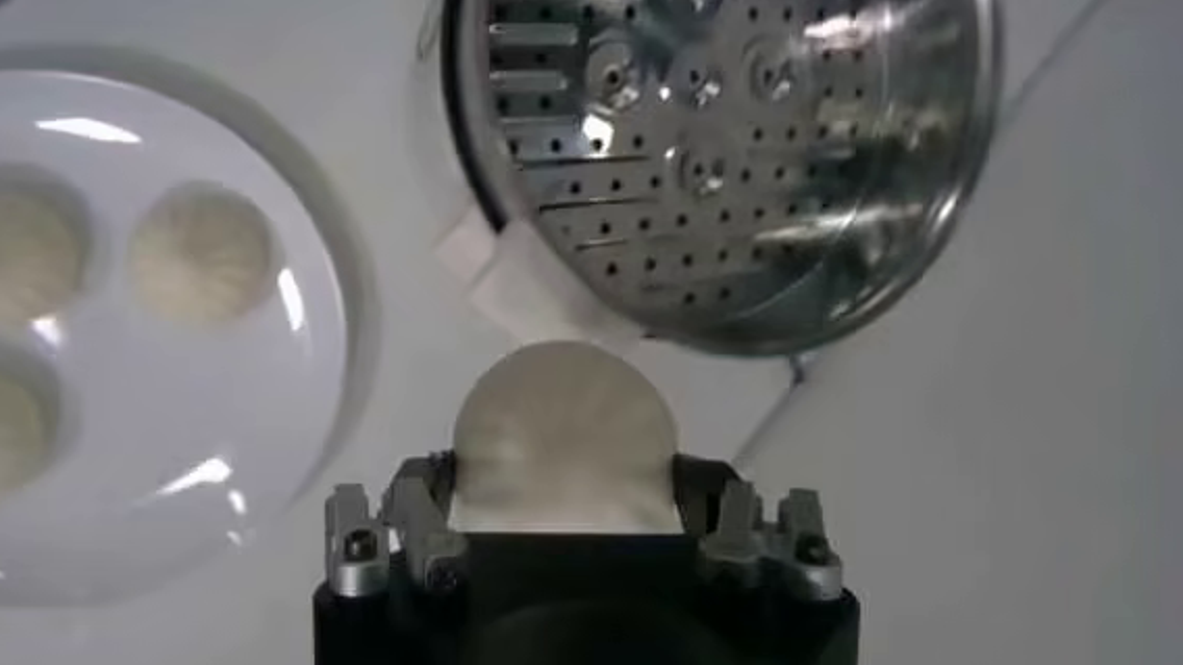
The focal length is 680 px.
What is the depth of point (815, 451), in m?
0.561
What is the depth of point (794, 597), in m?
0.149
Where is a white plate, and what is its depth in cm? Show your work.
Pixel: (196, 409)
Edge pixels: (102, 80), (102, 599)
Size in the image = 599 - 80 = 519 px
Actual size ≈ 33.3 cm
Depth = focal length · actual size / size in the image = 680 · 33.3 / 519 = 43.6 cm
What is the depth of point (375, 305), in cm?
49.5
